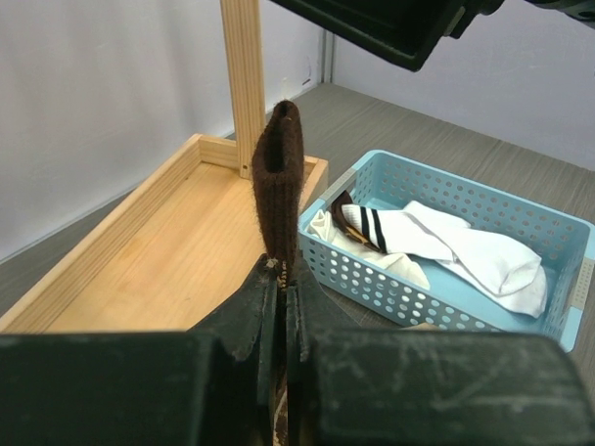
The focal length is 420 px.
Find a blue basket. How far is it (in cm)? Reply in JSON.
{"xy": [387, 181], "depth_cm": 62.2}
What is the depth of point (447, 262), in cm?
53.6
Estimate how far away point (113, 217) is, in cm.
55.4
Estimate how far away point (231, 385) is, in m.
0.04
